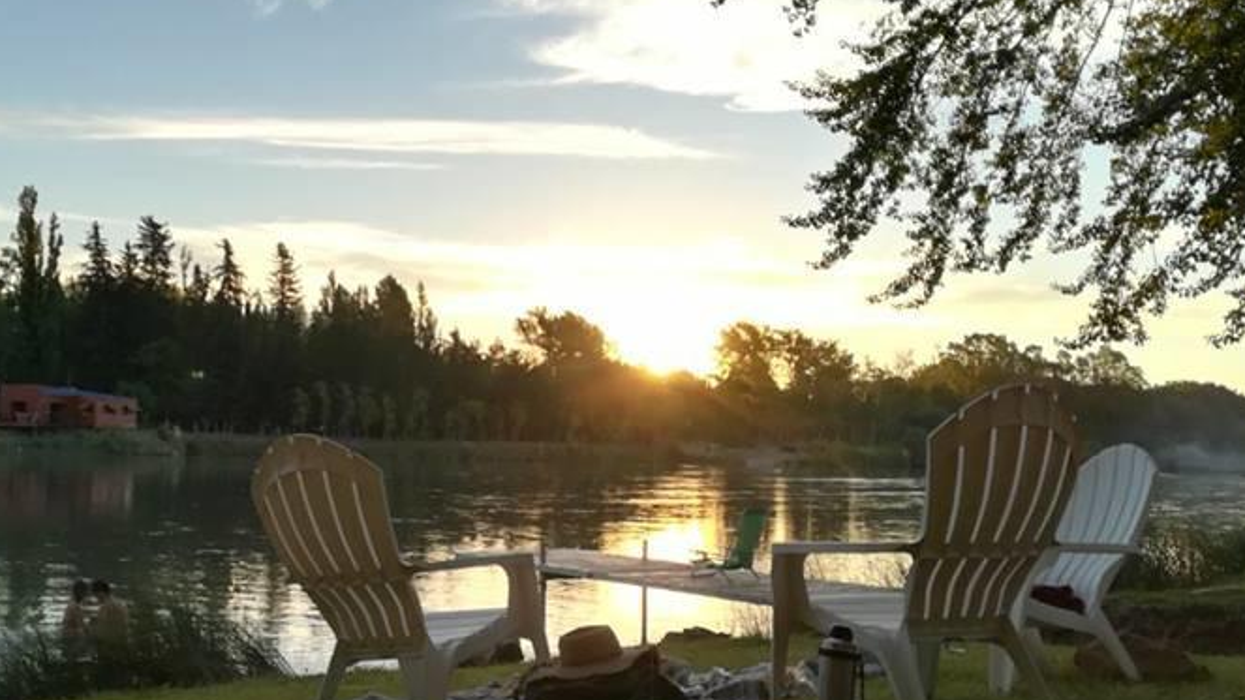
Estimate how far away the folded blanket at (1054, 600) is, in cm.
568.4
